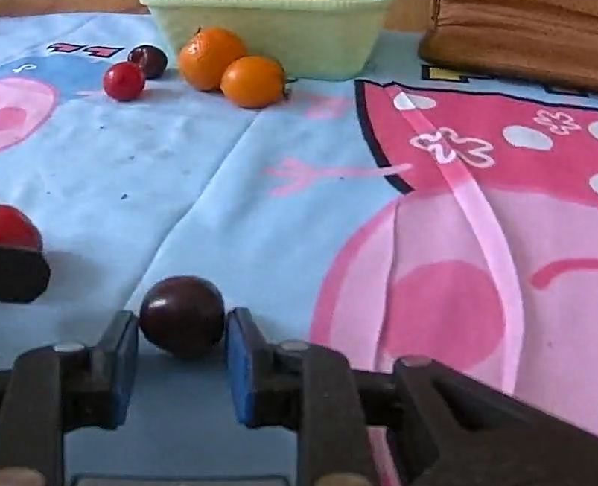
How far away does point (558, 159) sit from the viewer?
26.0 centimetres

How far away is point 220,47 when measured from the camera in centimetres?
30.6

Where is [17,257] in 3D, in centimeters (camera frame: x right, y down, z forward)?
(-8.4, 0.5, 15.2)

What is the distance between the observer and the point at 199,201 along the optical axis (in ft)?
0.75

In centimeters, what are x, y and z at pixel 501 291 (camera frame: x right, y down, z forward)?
(7.1, 1.8, 18.4)

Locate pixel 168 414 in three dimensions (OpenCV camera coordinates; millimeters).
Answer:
(-34, 48, 146)

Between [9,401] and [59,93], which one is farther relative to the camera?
[59,93]

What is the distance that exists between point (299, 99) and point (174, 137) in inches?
3.20

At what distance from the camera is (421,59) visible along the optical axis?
39.5cm

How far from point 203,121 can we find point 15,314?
0.520 feet

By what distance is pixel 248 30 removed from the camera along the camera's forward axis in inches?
12.85

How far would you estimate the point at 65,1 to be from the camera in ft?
1.86

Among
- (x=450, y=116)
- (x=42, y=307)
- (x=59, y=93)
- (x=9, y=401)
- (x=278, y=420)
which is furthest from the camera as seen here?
(x=59, y=93)

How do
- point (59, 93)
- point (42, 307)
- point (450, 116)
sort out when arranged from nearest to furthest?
point (42, 307) < point (450, 116) < point (59, 93)

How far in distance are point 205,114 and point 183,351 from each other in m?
0.19

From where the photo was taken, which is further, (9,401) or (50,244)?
(50,244)

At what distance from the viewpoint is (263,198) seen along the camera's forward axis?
231 mm

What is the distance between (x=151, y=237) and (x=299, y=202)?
0.06 m

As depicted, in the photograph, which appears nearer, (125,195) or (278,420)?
(278,420)

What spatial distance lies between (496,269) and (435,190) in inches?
2.17

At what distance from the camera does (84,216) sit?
218 millimetres

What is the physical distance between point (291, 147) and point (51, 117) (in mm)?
150

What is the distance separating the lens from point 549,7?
0.45 metres
